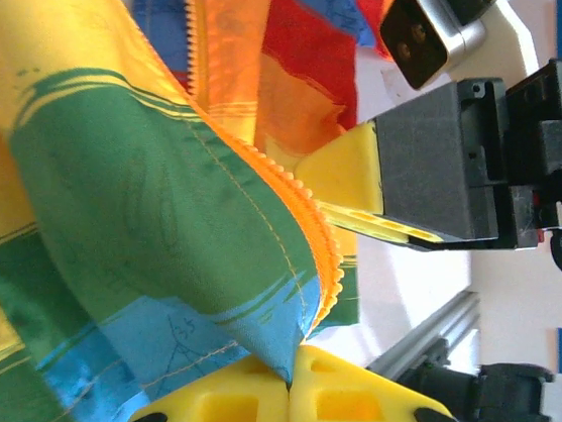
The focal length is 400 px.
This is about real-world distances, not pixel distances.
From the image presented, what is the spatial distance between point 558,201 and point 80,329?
0.193 m

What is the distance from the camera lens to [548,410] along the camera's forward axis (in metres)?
0.382

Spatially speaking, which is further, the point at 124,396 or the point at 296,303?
the point at 124,396

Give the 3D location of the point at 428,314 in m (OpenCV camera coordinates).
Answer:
(0.200, 0.140, 0.532)

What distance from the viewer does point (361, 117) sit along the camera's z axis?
393mm

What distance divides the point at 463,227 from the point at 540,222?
1.23 inches

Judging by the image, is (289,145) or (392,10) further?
(289,145)

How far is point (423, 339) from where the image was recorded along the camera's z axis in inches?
20.32

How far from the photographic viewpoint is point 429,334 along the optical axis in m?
0.535

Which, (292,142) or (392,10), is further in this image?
(292,142)

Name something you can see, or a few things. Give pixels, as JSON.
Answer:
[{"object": "orange zipper teeth", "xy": [314, 232]}]

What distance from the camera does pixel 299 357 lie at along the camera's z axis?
8.2cm

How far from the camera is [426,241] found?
0.178 metres

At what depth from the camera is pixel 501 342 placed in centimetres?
72.3

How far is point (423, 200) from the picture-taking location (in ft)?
0.465

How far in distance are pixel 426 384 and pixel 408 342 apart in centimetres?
5.2

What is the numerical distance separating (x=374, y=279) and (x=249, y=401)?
0.358 meters

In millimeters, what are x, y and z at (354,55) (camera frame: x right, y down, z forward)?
(63, -132, 338)
